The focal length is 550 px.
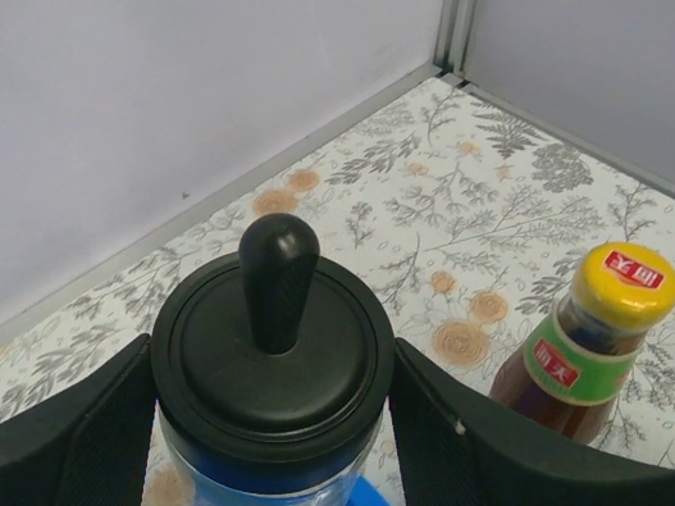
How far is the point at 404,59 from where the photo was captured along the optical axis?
2.099 feet

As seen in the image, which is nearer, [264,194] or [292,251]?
[292,251]

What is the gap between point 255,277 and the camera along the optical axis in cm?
10.6

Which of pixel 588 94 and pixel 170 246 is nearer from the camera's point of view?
pixel 170 246

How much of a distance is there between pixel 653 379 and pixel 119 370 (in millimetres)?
386

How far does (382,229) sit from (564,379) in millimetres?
260

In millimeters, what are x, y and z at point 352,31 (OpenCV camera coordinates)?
(13, -215, 549)

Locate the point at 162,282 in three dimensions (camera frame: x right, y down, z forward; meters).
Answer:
(-0.145, 0.024, 0.442)

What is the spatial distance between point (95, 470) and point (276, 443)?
1.59 inches

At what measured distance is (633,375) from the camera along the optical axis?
0.392 metres

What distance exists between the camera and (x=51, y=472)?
71 millimetres

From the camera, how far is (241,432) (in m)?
0.119

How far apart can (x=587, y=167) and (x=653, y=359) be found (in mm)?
200

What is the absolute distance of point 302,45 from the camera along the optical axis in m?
0.512

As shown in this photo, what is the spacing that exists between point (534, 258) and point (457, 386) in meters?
0.376

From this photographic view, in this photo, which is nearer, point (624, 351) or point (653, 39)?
point (624, 351)

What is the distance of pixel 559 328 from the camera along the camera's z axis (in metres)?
0.228

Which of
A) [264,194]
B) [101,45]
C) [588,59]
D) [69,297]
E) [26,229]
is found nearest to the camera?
[101,45]

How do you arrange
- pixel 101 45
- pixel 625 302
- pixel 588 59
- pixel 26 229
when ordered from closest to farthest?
pixel 625 302, pixel 101 45, pixel 26 229, pixel 588 59

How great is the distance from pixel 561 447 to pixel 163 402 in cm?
8.2

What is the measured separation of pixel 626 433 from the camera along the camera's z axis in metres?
0.364

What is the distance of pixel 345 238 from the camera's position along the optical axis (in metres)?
0.473

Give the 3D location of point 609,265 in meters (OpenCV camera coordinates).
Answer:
(0.097, 0.005, 0.208)
